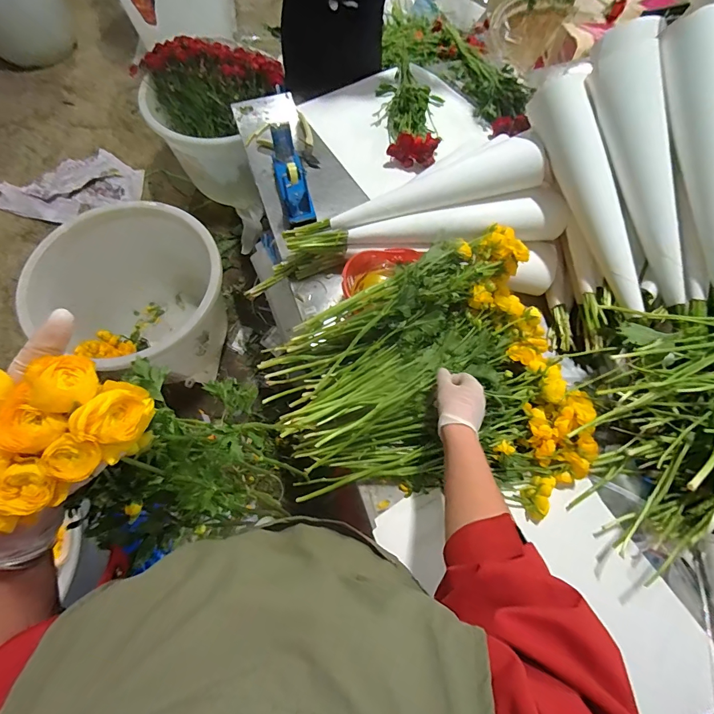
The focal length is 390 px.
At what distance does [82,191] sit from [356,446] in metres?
2.03

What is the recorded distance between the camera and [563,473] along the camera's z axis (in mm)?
639

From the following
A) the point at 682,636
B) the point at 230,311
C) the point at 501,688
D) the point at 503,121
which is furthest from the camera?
the point at 230,311

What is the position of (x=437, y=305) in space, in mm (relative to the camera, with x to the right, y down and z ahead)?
(137, -87, 672)

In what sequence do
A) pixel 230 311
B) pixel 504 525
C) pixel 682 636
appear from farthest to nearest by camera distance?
pixel 230 311
pixel 682 636
pixel 504 525

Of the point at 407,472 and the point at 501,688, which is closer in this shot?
the point at 501,688

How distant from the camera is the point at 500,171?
704 mm

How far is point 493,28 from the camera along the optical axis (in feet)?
4.95

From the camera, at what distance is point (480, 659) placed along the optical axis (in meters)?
0.23

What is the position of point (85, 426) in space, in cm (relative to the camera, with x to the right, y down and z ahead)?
(-14.2, 3.6, 20.7)

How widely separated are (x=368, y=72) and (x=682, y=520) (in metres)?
1.22

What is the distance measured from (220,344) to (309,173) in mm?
777

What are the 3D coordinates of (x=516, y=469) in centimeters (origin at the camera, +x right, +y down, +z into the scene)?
(26.2, 18.5, 64.8)

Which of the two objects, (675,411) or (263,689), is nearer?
(263,689)

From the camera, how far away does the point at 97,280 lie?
1.41 meters

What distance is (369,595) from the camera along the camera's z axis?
252mm

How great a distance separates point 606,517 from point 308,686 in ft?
2.04

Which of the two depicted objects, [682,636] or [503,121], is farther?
[503,121]

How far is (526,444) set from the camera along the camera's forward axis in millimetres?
641

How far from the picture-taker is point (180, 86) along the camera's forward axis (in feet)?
5.28

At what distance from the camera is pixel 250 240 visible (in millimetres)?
1644

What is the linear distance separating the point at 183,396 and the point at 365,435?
103.8cm

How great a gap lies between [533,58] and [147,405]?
7.681 ft
